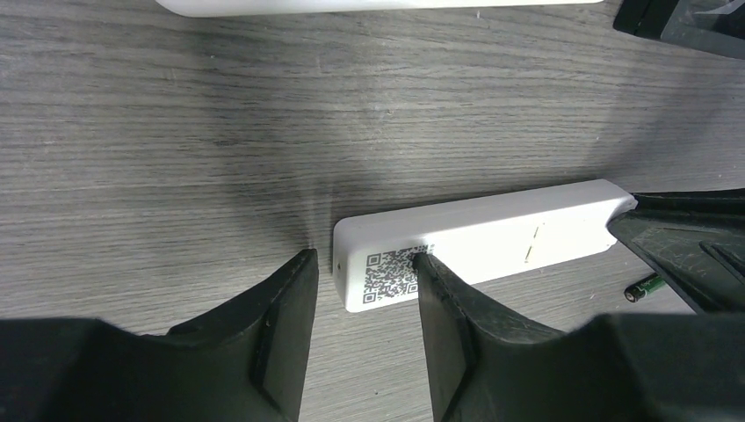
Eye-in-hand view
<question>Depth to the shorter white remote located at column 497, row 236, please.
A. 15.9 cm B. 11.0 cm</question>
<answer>A. 15.9 cm</answer>
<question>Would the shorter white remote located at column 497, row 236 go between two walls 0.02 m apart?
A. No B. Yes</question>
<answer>A. No</answer>
